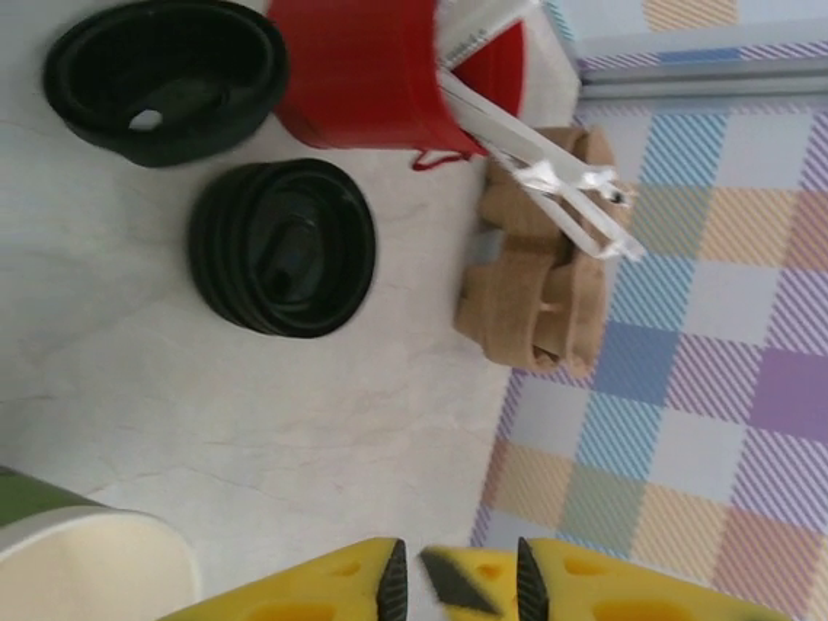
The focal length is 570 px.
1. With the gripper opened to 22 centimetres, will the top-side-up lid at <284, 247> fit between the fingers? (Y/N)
Y.
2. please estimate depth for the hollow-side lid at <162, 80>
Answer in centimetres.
Estimated at 25.8 centimetres.
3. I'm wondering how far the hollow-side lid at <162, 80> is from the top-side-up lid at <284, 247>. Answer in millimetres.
I get 92 millimetres.
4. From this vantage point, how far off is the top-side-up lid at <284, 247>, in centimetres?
About 30.0 centimetres from the camera.
